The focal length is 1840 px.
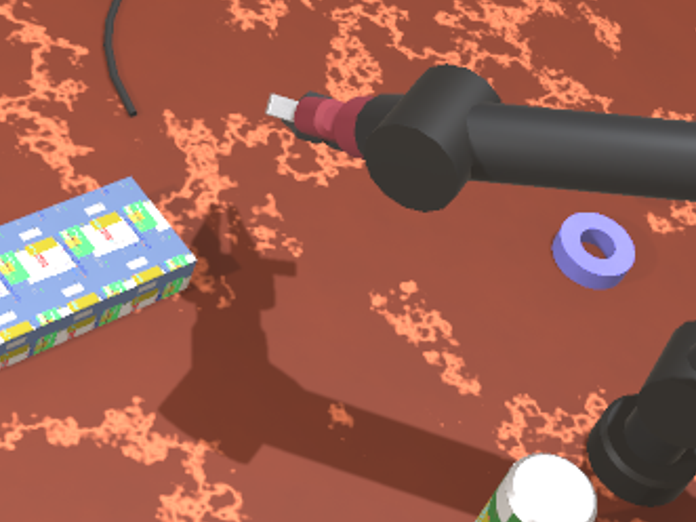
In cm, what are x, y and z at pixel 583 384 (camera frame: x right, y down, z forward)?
(18.6, 9.7, 144.8)

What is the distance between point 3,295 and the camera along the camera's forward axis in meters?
1.298

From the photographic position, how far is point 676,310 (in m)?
1.526

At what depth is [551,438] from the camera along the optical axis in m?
1.405

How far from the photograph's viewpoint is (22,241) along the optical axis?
133.1 centimetres

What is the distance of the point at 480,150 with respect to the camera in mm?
1126

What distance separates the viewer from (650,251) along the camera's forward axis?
61.40 inches

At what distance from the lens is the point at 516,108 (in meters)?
1.135

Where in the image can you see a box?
(51,276)

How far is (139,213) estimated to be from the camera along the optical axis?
4.517 ft
